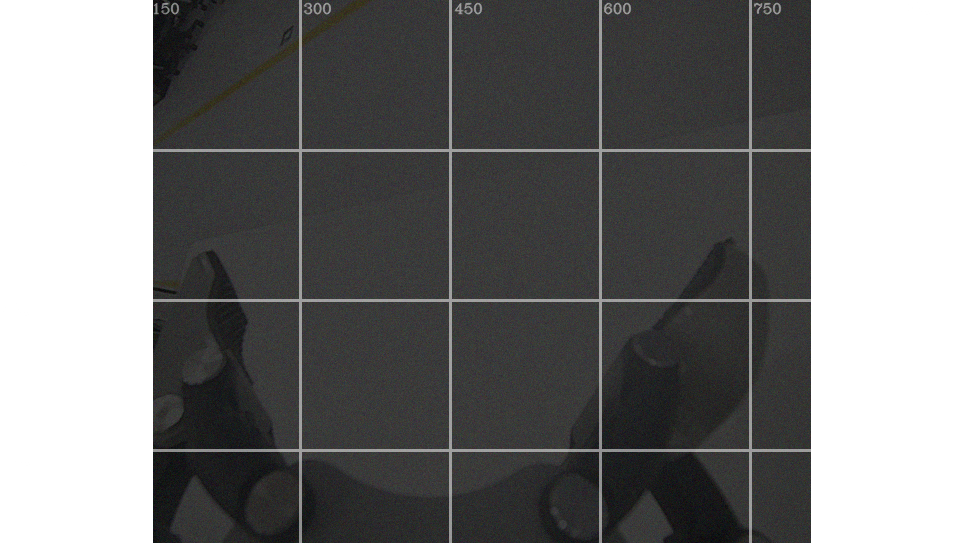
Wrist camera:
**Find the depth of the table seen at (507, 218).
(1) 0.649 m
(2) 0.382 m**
(2)

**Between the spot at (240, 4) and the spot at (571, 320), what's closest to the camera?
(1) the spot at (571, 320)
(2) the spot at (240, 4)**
(1)

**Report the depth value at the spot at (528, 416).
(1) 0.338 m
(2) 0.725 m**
(1)

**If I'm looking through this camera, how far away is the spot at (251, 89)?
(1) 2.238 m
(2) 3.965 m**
(1)

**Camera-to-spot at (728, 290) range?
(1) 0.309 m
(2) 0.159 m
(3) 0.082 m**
(3)

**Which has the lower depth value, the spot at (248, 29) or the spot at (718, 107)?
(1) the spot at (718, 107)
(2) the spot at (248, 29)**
(1)

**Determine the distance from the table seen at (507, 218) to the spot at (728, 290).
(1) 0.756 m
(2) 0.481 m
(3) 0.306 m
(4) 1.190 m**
(3)

